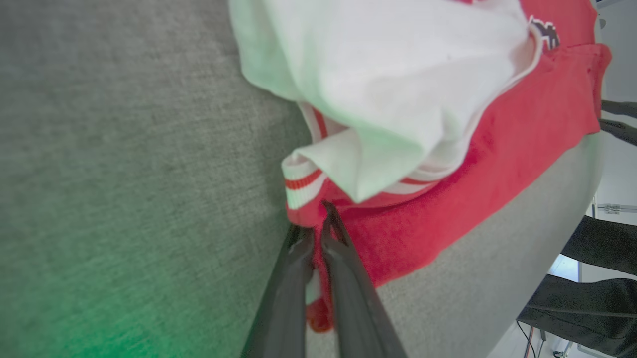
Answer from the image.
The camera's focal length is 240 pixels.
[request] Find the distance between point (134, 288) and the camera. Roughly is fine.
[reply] Close to 7 centimeters.
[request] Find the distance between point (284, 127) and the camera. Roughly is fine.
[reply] Close to 9 centimeters.
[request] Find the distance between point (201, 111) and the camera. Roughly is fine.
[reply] Close to 8 centimeters.
